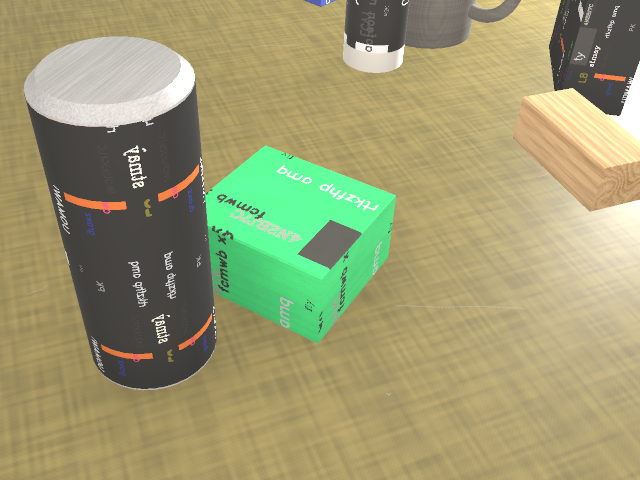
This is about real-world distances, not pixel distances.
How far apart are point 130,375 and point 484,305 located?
165 mm

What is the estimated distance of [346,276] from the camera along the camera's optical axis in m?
0.32

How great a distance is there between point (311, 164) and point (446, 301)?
0.09 metres

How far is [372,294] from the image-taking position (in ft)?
1.14

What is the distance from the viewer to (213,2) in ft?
1.95

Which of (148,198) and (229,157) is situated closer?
(148,198)

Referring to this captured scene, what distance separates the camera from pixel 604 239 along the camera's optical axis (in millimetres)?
384

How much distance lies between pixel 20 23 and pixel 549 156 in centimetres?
40.1

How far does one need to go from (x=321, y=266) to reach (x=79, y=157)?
11.4 centimetres

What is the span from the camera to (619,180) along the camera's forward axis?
0.39 m

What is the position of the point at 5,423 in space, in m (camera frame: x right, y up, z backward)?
(-0.124, -0.072, -0.285)

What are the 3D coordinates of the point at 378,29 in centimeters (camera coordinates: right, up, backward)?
(4.0, 14.3, -49.2)

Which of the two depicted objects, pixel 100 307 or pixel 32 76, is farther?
pixel 100 307

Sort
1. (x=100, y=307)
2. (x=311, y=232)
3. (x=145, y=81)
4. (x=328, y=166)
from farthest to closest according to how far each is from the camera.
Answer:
(x=328, y=166) > (x=311, y=232) > (x=100, y=307) > (x=145, y=81)

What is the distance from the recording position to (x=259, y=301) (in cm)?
32.7

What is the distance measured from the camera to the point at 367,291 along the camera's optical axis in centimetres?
34.8

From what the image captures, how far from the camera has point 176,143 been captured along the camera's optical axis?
0.754ft

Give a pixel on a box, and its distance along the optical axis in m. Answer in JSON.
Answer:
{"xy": [295, 239], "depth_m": 0.312}
